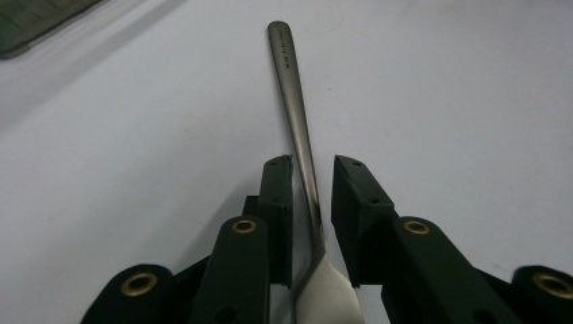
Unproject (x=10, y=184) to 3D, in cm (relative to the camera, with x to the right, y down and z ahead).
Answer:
(-10.7, 0.9, 11.3)

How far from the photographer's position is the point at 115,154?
0.123 metres

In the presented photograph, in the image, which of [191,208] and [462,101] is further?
[462,101]

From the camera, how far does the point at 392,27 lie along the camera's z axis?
0.581ft

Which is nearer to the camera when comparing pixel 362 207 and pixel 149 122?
pixel 362 207

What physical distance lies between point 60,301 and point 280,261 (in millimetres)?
80

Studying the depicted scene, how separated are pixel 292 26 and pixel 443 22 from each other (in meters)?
0.098

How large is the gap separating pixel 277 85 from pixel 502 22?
16.0cm

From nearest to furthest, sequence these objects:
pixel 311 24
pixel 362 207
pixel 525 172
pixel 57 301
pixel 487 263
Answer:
pixel 362 207 → pixel 57 301 → pixel 487 263 → pixel 525 172 → pixel 311 24

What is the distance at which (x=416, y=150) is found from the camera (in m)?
0.139

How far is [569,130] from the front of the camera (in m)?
0.154

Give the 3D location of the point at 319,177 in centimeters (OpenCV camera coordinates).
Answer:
(1.3, 0.6, 11.6)

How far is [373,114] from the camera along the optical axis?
14.6 centimetres

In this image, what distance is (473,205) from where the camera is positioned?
0.129 meters

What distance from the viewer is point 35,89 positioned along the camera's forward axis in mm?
133

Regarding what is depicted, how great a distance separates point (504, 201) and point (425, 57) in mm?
89

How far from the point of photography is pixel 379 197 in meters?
0.076

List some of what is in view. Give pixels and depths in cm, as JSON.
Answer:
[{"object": "metal utensil handle", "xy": [291, 95], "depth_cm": 14.2}]
